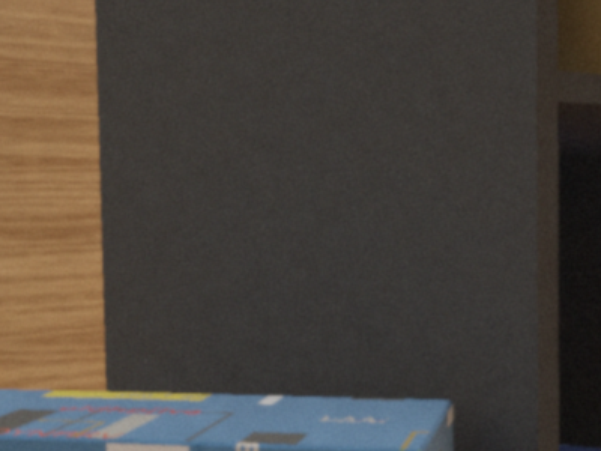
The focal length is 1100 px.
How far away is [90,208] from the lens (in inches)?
38.73

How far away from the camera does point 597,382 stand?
592 millimetres

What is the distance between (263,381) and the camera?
1.225 ft

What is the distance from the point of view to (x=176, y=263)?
0.421 m

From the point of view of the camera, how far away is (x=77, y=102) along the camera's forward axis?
0.977 m

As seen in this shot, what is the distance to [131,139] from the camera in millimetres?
448
